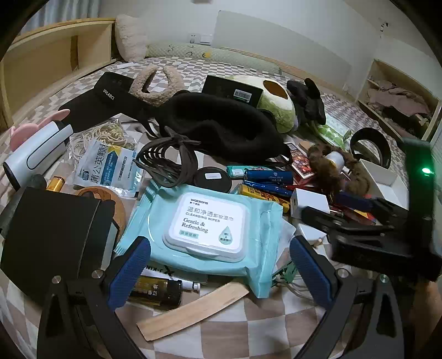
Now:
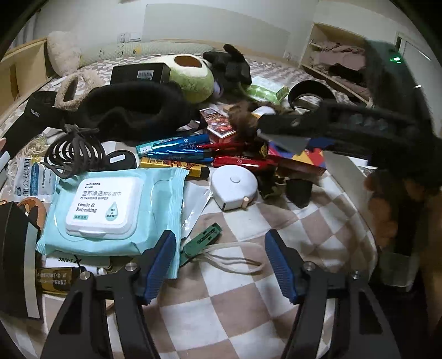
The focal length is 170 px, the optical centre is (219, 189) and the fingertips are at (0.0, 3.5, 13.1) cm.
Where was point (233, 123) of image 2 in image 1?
[312, 165]
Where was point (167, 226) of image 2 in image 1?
[265, 254]
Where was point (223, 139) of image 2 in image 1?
[304, 180]
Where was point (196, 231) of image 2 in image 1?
[281, 260]
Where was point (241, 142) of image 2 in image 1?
[317, 186]
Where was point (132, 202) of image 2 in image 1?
[244, 230]
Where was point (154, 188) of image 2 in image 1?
[260, 219]
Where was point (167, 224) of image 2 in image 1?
[265, 252]
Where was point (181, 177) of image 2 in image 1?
[278, 213]
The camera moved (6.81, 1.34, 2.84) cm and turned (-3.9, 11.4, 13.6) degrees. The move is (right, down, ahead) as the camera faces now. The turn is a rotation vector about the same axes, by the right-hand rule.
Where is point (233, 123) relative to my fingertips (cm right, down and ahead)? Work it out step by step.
Same point in image 1: (312, 165)
Lens distortion: too large to triangulate
Depth ≈ 24.2 cm
Right of the camera ≈ 2.1 cm
Down from the camera ≈ -10.0 cm
Offset = (right, down, depth) - fingertips = (2.1, -10.0, 24.2) - (0.0, 3.5, 13.1) = (2.1, -13.5, 11.1) cm
Is that point where the fingertips would close? no
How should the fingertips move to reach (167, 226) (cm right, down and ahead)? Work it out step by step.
Same point in image 1: (265, 254)
Lens distortion: too large to triangulate
Depth ≈ 12.6 cm
Right of the camera ≈ -4.1 cm
Down from the camera ≈ 2.9 cm
Offset = (right, down, depth) - fingertips = (-4.1, 2.9, 12.6) - (0.0, 3.5, 13.1) = (-4.1, -0.6, -0.5) cm
Is that point where the fingertips would close? maybe
